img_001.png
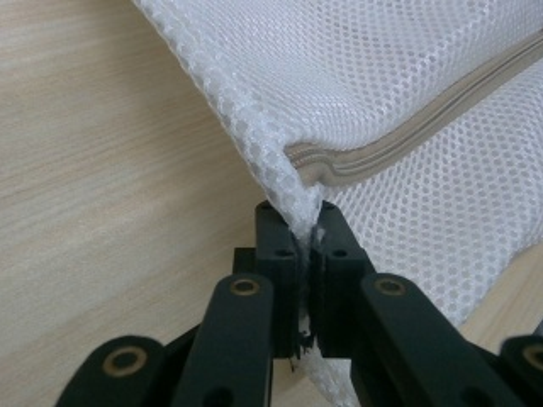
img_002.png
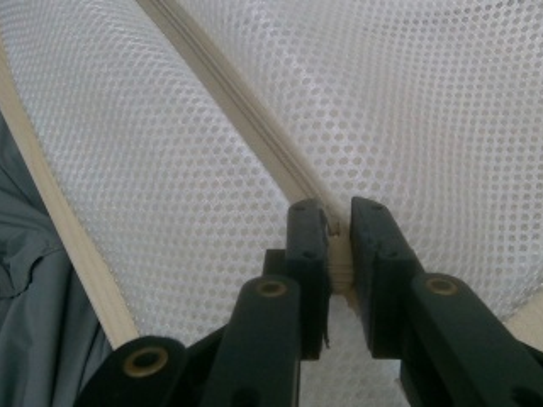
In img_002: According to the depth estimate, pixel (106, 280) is 17.3 centimeters from the camera.
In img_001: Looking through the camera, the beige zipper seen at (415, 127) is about 15.3 centimeters away.
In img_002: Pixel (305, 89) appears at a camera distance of 12.2 centimeters.
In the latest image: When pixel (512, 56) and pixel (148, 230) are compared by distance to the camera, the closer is pixel (148, 230).
